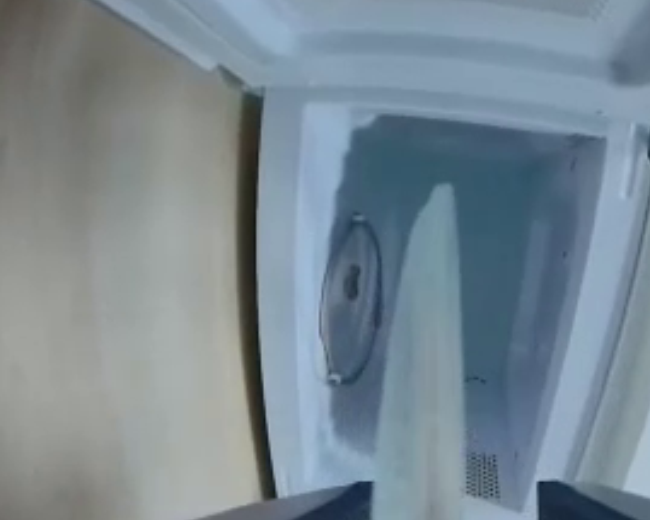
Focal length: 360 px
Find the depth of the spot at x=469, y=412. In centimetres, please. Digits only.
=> 37.1
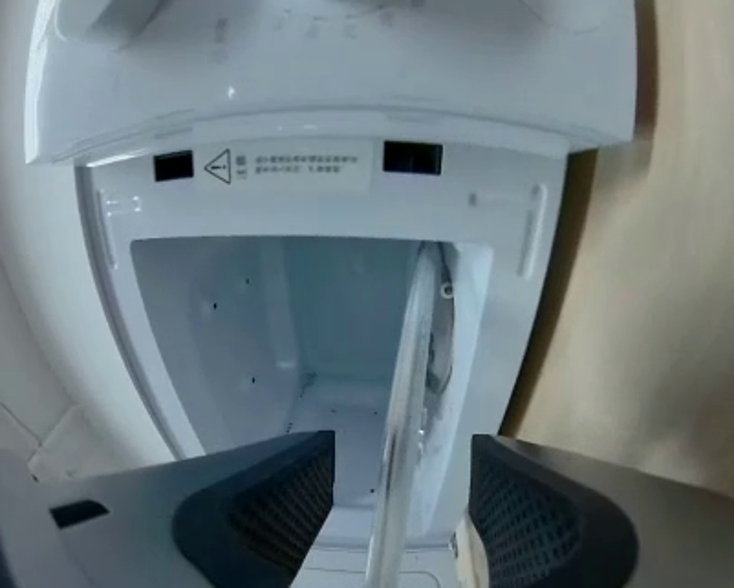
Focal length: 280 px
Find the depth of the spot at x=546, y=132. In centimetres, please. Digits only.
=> 7.5
